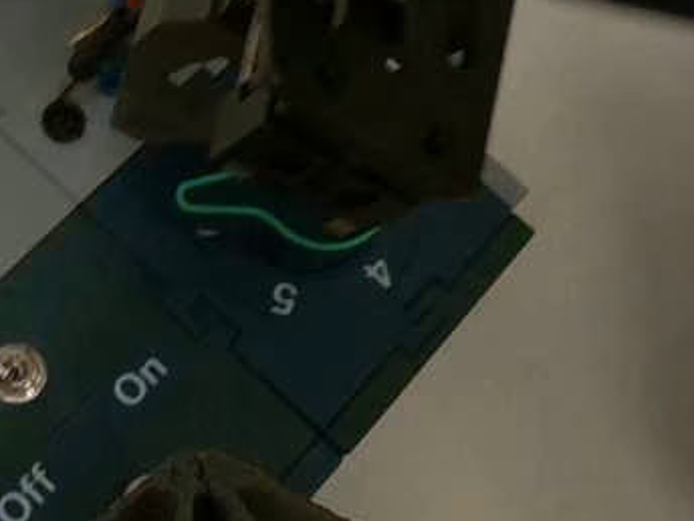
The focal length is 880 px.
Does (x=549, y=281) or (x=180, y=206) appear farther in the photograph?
(x=549, y=281)

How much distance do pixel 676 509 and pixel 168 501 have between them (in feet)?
0.770

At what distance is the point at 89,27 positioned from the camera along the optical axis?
0.892ft

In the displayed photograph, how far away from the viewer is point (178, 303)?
0.853 ft

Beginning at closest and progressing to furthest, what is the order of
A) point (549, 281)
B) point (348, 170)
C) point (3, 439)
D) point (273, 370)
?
point (348, 170)
point (3, 439)
point (273, 370)
point (549, 281)

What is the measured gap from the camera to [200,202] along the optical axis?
25.3 centimetres

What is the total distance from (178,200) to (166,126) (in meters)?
0.024

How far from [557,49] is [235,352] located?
0.548ft

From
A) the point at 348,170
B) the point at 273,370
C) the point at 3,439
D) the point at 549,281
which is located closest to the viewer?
the point at 348,170

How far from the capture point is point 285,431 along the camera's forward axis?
260 mm

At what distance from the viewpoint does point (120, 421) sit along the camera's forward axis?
24.4 cm

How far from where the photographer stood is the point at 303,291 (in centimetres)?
27.5

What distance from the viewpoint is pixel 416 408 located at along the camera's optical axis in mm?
282

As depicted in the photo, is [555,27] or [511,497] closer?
[511,497]

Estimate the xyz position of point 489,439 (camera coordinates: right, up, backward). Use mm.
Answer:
(43, -56, -287)

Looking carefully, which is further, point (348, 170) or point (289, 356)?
point (289, 356)

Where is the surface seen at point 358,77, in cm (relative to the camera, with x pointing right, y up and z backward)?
(0.1, 3.0, -15.0)

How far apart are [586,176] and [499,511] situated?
0.120 m

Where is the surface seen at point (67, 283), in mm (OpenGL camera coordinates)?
(-82, -6, -250)

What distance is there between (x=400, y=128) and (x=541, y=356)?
0.166m

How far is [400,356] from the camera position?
0.279 meters

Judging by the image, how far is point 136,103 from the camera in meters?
0.225
